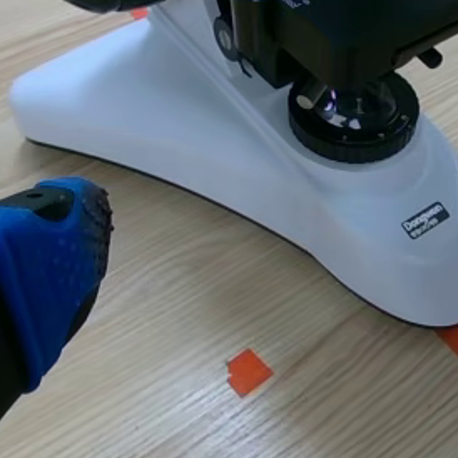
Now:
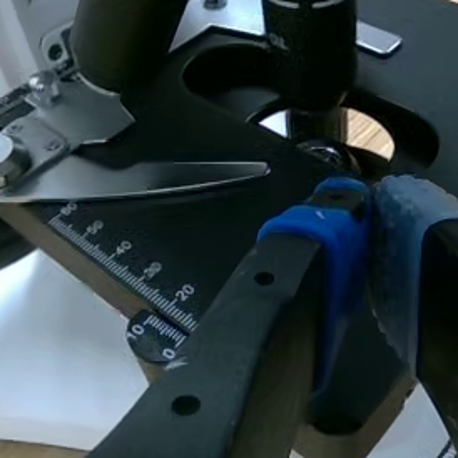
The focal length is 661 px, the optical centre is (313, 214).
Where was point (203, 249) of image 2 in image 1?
out of view
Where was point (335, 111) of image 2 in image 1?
out of view
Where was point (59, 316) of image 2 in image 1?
[160, 69]
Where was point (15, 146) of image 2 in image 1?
out of view
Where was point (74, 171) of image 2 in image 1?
out of view
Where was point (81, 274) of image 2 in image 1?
out of view
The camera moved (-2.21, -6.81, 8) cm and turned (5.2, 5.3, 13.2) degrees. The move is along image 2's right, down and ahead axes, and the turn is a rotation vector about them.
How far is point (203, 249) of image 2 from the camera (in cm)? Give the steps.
In image 1: out of view, so can't triangulate
Estimated depth ≈ 14.3 cm
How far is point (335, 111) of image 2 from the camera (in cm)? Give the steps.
In image 1: out of view, so can't triangulate
Estimated depth ≈ 18.4 cm
